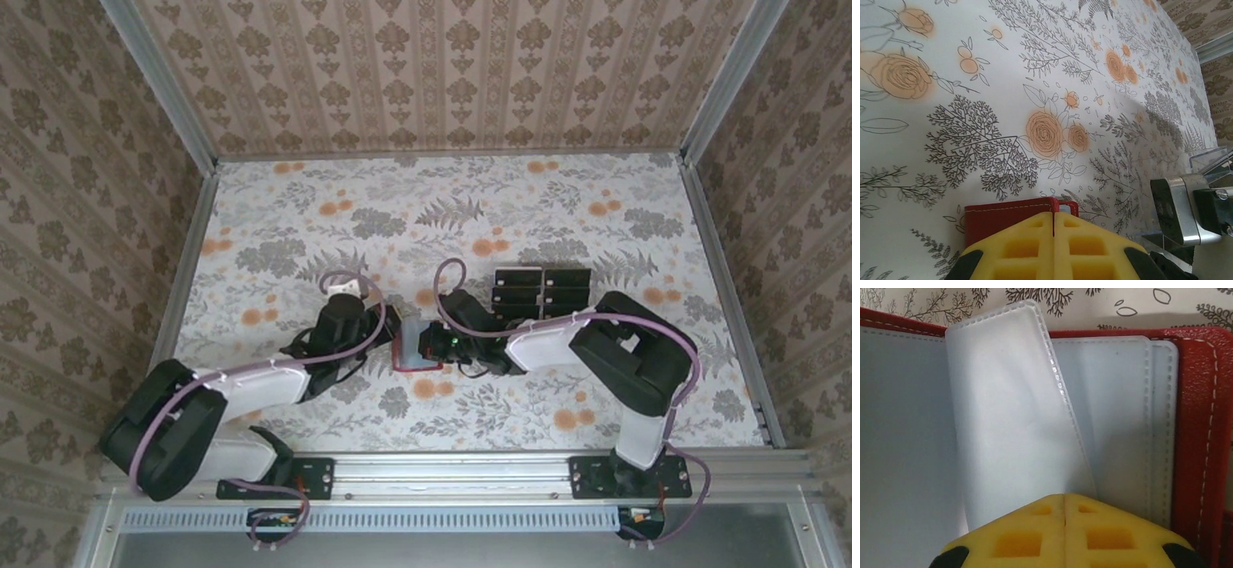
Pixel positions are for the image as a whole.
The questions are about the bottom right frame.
> how much left or right till im lined up with the card holder near x=1203, y=430
Report lengths in inches.
right 1.2
> Which direction along the image's vertical axis must the gripper shift to point at the card holder near x=1203, y=430?
up
> How far does the camera sit from the card holder near x=1203, y=430? Report lengths in inches. Leave out the unit.
2.7
